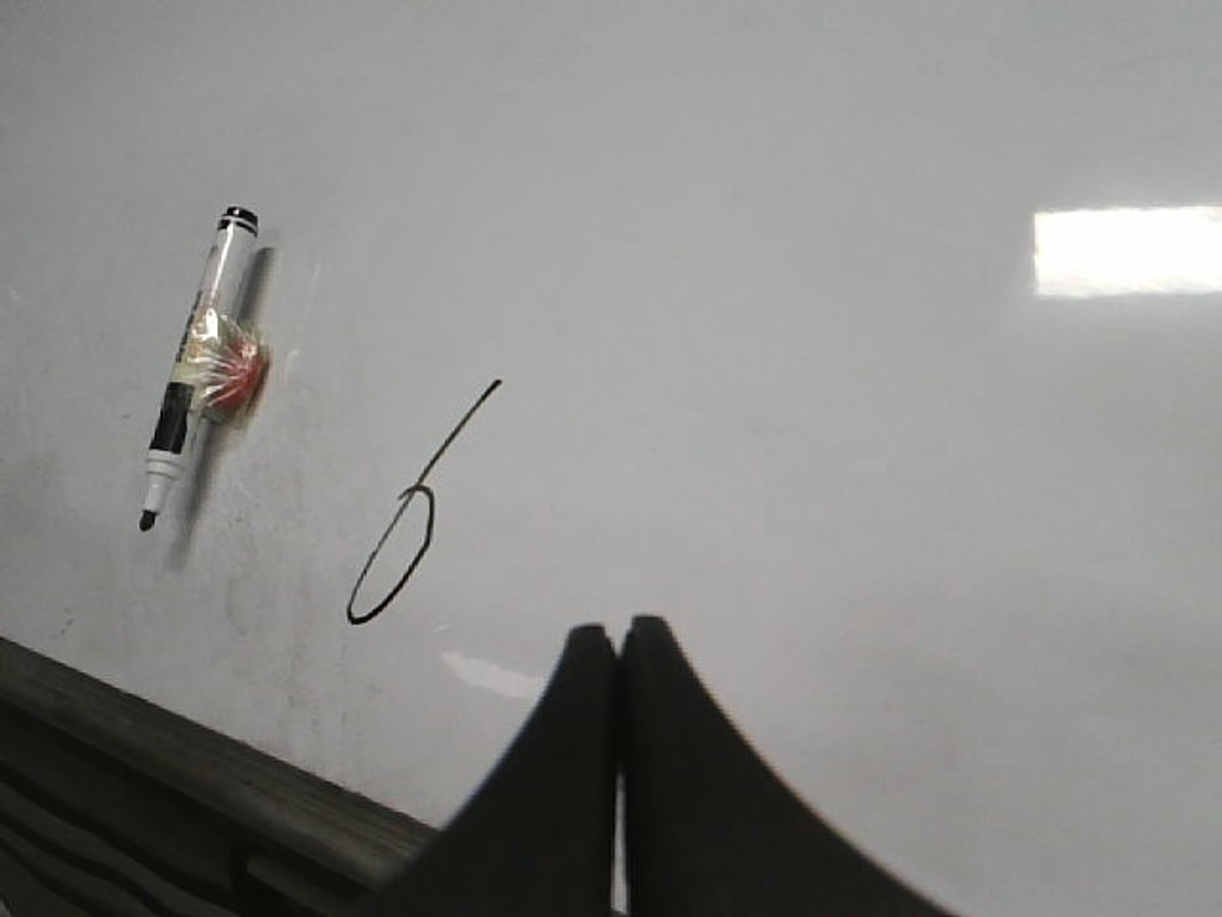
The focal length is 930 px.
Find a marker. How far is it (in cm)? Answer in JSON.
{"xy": [231, 253], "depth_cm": 39.9}
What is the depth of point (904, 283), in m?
0.25
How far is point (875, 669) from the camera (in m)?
0.23
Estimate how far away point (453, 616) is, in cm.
29.9
